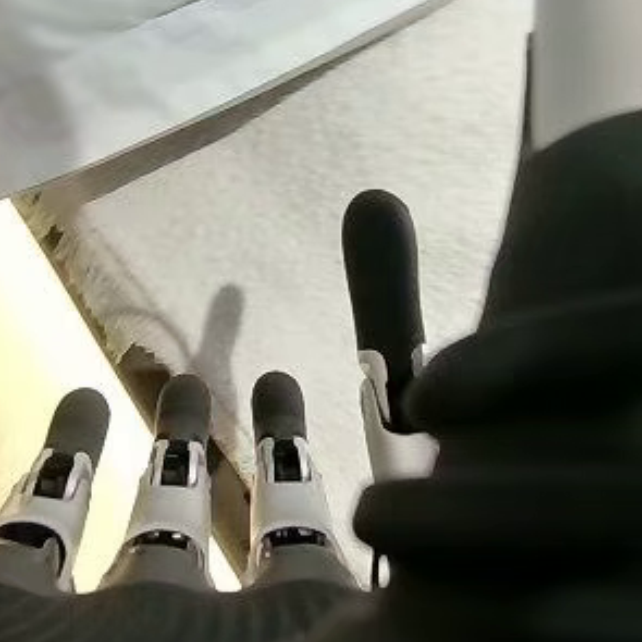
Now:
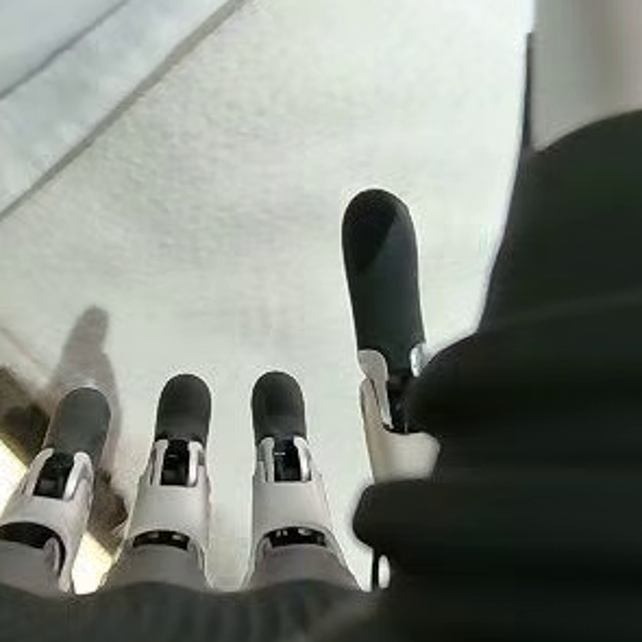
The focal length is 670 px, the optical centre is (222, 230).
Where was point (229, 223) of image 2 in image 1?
hidden
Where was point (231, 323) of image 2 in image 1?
hidden
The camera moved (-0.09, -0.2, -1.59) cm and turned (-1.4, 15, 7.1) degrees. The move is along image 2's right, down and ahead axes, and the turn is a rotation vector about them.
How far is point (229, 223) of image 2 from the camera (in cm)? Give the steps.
Match in image 1: hidden, so can't triangulate
Depth ≈ 34.0 cm
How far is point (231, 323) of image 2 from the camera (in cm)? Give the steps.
Match in image 1: hidden, so can't triangulate
Depth ≈ 34.1 cm
